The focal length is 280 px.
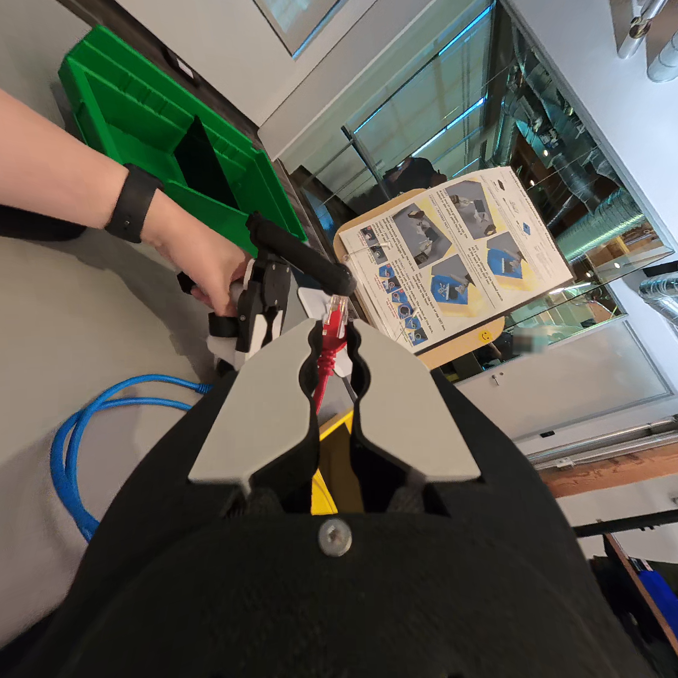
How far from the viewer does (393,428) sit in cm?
7.5

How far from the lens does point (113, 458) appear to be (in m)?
0.236

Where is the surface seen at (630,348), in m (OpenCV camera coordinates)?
(3.297, 0.110, 3.218)

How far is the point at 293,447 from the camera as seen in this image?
2.76 inches

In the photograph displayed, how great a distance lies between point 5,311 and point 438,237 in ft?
1.958

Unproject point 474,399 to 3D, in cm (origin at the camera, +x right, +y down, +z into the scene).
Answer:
(186.1, 83.9, 392.0)

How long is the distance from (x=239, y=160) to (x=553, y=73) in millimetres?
3133

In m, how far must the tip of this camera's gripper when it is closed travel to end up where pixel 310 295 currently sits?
0.540

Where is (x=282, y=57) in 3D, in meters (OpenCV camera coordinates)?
(-0.534, -2.648, 2.678)

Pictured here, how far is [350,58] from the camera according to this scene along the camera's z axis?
2738 millimetres

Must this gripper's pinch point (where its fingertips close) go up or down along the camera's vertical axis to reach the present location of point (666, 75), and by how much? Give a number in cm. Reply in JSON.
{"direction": "up", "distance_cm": 178.7}

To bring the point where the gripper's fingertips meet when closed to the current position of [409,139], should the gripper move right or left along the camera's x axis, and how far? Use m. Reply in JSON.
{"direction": "right", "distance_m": 1.173}

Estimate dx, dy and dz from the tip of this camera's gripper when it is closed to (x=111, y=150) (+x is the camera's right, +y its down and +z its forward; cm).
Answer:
(-25.0, -20.2, 17.0)

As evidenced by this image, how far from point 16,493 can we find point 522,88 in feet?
16.707

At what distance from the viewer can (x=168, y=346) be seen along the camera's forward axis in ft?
1.052

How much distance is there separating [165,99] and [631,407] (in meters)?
4.682

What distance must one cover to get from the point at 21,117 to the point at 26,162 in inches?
1.10

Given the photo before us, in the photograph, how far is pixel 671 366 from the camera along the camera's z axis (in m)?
3.044

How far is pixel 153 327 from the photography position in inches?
12.45

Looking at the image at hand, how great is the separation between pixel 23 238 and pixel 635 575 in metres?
2.719

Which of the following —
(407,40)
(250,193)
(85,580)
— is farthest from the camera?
(407,40)

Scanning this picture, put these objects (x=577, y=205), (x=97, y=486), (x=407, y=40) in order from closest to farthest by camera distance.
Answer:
(x=97, y=486)
(x=407, y=40)
(x=577, y=205)

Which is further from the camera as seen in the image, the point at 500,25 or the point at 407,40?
the point at 500,25

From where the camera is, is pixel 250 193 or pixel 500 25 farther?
pixel 500 25

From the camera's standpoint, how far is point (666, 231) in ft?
6.776

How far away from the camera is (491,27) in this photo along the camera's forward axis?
11.394 ft

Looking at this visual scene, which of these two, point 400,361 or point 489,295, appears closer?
point 400,361
